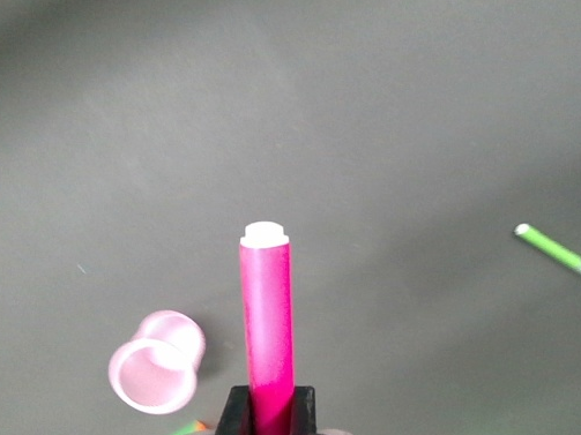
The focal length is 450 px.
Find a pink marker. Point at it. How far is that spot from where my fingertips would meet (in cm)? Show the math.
Where the fingertips would meet: at (273, 432), depth: about 16.4 cm
Pink marker: at (267, 329), depth: about 13.7 cm
Forward = object depth - fingertip depth = 13.7 - 16.4 = -2.7 cm
Right of the fingertips: about 0.0 cm
Down from the fingertips: about -4.2 cm
Total distance = sqrt(forward^2 + right^2 + down^2) = sqrt((-2.7)^2 + 0.0^2 + (-4.2)^2) = 5.0 cm
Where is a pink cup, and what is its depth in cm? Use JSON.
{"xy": [158, 361], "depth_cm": 54.7}
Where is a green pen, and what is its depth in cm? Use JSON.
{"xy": [555, 250], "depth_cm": 57.5}
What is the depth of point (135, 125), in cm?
52.1
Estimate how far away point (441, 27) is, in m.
0.509
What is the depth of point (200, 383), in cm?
61.1
